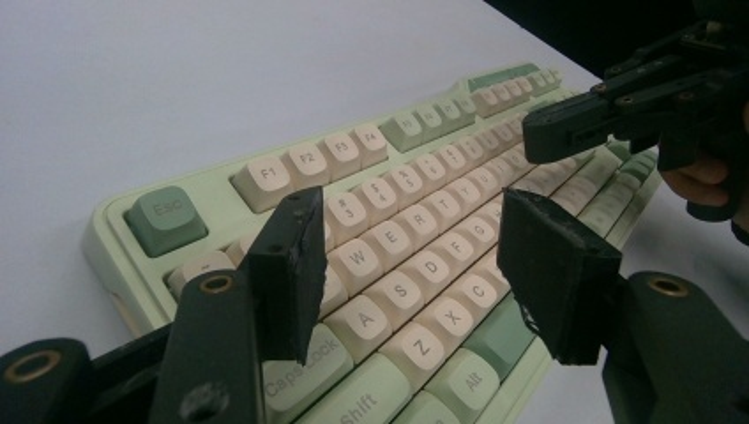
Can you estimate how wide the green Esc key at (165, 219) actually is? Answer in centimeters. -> 2
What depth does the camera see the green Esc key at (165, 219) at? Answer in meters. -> 0.12
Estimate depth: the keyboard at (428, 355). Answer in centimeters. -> 12
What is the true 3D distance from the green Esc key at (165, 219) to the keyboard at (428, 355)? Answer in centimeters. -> 9
